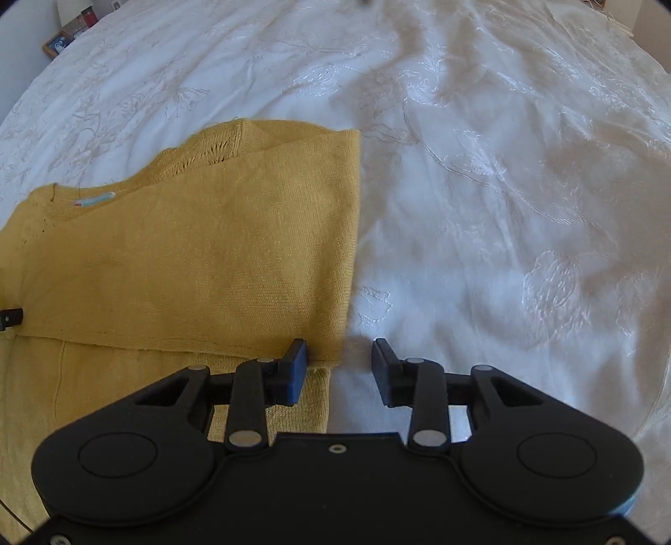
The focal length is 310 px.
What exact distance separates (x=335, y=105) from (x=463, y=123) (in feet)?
0.33

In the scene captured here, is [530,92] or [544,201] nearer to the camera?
[544,201]

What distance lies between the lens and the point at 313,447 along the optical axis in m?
0.06

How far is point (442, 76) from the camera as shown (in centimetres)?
23.7

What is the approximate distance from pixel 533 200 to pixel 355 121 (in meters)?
0.14

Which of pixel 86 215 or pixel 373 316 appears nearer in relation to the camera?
pixel 373 316

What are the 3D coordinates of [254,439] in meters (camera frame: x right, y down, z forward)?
(-0.017, 0.034, 0.056)

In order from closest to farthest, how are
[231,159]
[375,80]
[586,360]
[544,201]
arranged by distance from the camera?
[586,360] → [544,201] → [231,159] → [375,80]

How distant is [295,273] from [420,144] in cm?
12.3

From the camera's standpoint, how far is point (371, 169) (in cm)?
19.7

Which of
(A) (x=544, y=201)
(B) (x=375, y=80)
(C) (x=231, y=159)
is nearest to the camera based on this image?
(A) (x=544, y=201)

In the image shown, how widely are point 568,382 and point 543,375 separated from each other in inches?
0.74

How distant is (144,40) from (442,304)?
655 millimetres

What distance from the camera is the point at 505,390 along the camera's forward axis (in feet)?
0.25

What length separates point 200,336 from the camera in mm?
157

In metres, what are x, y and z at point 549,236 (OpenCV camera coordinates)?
(0.131, -0.023, 0.162)

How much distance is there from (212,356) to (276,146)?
0.14 m

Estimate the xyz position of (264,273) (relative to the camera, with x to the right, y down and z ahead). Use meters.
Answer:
(-0.040, 0.001, 0.166)

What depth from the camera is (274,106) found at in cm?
22.5

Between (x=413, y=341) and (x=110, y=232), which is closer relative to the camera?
(x=413, y=341)

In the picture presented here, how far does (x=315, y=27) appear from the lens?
0.978 ft

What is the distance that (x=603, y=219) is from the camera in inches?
5.95

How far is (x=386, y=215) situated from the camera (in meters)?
0.18
